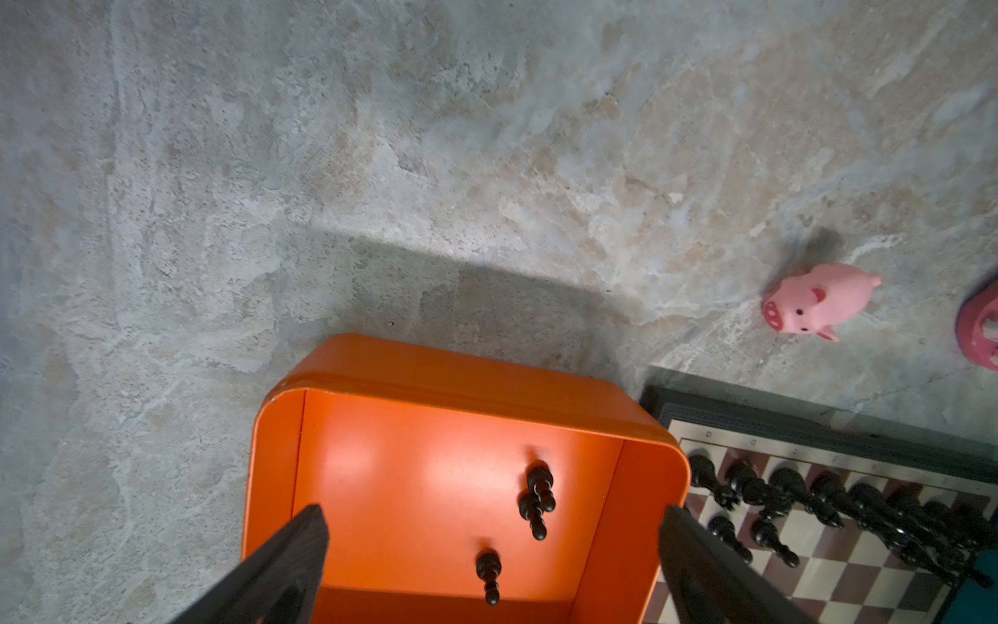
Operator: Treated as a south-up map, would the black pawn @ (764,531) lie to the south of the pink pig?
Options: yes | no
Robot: no
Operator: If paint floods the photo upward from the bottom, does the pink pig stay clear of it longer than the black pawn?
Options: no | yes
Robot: yes
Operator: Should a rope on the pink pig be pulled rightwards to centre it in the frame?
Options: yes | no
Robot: no
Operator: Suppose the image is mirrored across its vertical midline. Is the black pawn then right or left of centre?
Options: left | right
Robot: left
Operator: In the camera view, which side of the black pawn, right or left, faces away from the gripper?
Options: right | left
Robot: right
